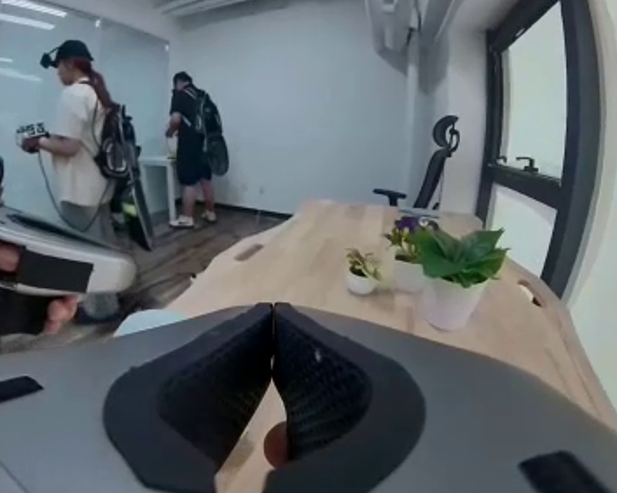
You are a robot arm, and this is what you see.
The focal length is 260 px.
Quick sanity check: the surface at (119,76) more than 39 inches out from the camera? Yes.
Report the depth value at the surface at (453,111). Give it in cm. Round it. The surface at (453,111) sits about 145 centimeters away.
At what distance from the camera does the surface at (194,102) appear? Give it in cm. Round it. Maybe 217 centimeters.
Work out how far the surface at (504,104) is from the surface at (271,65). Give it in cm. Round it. roughly 246 centimeters
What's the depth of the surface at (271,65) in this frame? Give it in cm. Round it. Somewhere near 258 centimeters.
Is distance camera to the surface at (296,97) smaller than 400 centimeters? Yes.
